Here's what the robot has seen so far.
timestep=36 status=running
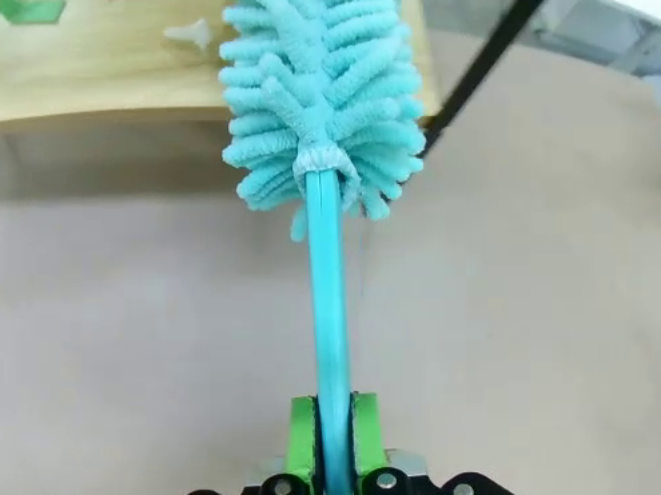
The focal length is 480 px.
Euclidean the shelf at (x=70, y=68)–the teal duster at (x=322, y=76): 14.8 cm
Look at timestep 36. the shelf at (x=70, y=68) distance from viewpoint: 21.5 cm
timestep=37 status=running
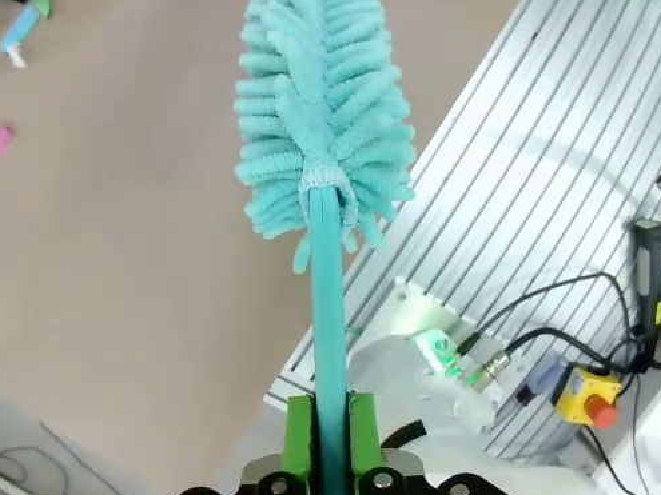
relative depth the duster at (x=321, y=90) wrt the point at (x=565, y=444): -50.7 cm
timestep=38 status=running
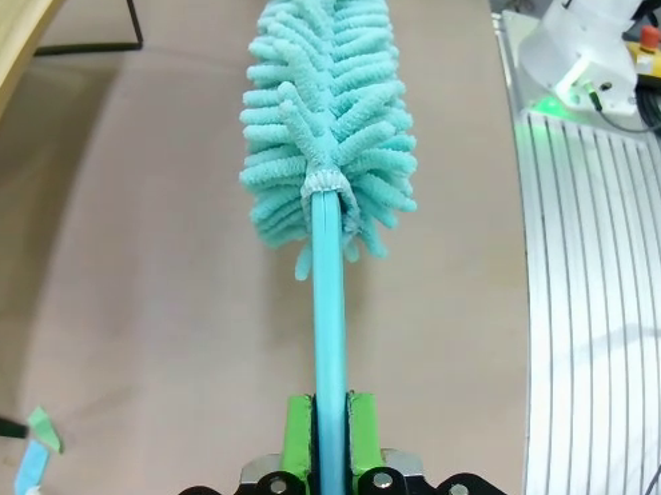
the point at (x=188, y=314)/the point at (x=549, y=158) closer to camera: the point at (x=188, y=314)
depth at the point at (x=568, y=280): 56.4 cm
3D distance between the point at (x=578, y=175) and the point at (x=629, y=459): 39.0 cm
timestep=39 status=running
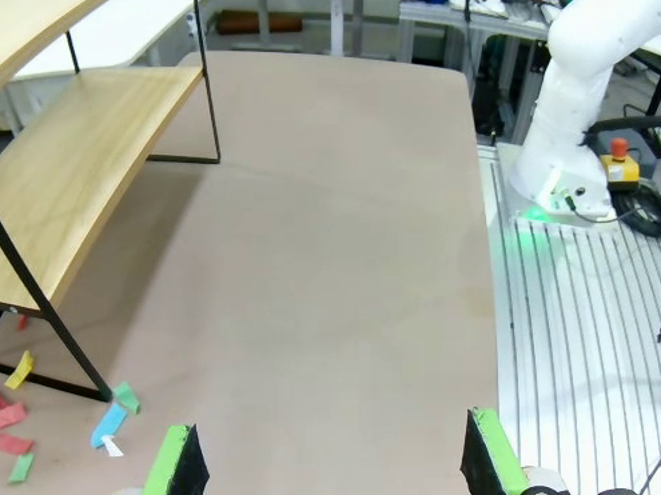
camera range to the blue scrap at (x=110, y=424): 42.9 cm
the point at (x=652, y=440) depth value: 55.4 cm
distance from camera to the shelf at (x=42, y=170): 45.2 cm
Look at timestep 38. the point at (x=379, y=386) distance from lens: 35.3 cm
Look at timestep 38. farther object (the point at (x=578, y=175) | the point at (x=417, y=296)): the point at (x=578, y=175)
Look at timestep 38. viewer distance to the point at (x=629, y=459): 47.4 cm
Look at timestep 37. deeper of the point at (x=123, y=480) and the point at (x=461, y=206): the point at (x=123, y=480)
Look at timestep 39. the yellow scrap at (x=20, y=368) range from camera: 45.7 cm
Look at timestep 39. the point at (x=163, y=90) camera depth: 55.7 cm
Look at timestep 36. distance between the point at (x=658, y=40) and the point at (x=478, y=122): 62.0 cm
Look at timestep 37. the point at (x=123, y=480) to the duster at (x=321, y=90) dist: 172.4 cm
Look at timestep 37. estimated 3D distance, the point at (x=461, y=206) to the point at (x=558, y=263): 16.4 cm
